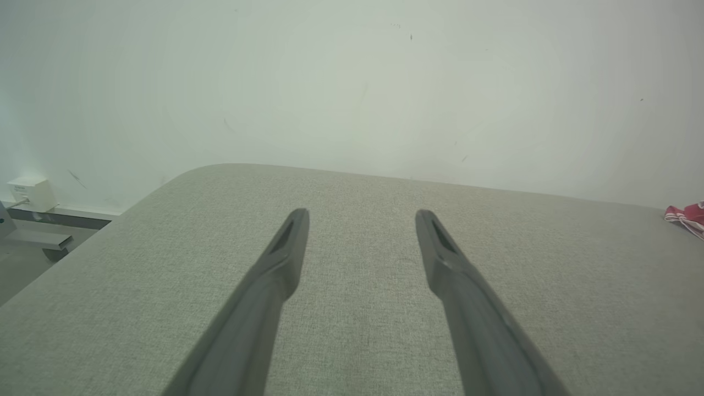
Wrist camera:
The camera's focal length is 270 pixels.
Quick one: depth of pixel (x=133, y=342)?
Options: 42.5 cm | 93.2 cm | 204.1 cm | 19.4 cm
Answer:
19.4 cm
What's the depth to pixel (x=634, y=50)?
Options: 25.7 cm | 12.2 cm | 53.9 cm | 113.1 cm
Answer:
53.9 cm
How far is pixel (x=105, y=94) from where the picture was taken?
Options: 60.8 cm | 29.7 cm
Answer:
60.8 cm
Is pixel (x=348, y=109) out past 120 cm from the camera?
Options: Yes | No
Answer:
No
